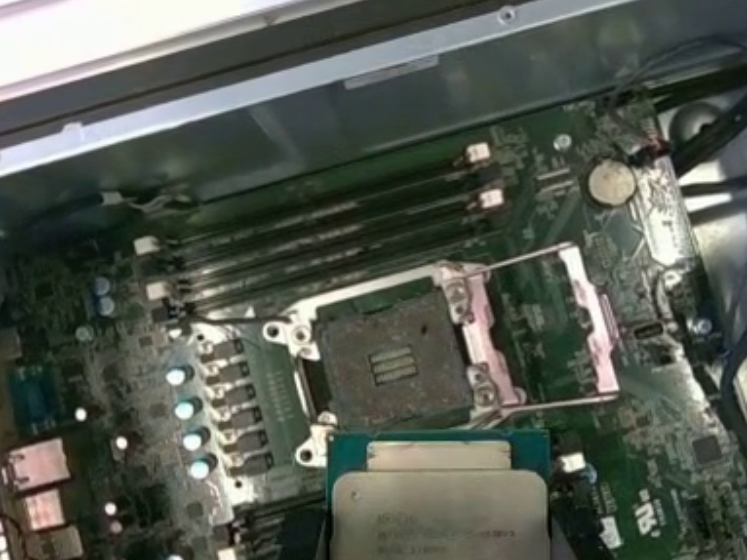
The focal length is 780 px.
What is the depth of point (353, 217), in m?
0.342
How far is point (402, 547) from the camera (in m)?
0.152
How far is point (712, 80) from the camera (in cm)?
35.9
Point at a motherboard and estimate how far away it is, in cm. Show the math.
Position in the image: (488, 278)
Endpoints: (45, 507), (719, 347)
Span in the image = √((719 - 45)² + (507 - 347)²) = 693 px
Actual span ≈ 28.9 cm
Distance from the camera = focal length × actual span / span in the image = 780 × 28.9 / 693 = 32.5 cm
